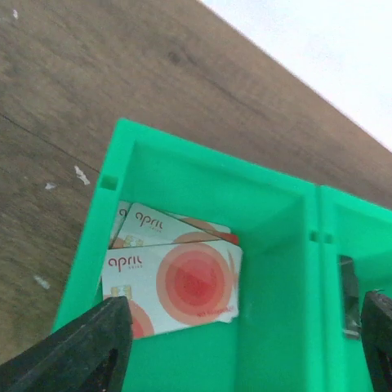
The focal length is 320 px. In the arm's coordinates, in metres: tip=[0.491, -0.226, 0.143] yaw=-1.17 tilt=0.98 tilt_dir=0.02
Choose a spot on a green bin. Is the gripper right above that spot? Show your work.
Green bin: pixel (281, 245)
Spot straight below the gripper: (148, 334)
Error right in the picture ≈ 0.064 m
Error up in the picture ≈ 0.050 m
Picture right, in the arm's axes = (cos(yaw), sin(yaw)) = (cos(-1.17), sin(-1.17)) = (0.390, -0.921)
Picture up, in the arm's axes = (-sin(yaw), cos(yaw)) = (0.921, 0.390)
Move = error right × picture right + error up × picture up = 0.064 × (0.390, -0.921) + 0.050 × (0.921, 0.390) = (0.071, -0.039) m
Goal = tip + move = (0.491, -0.226) + (0.071, -0.039) = (0.562, -0.265) m
Length of the move = √(0.071² + (-0.039)²) = 0.081 m
Lined up (within 0.02 m)? 0.081 ≥ 0.02, so no
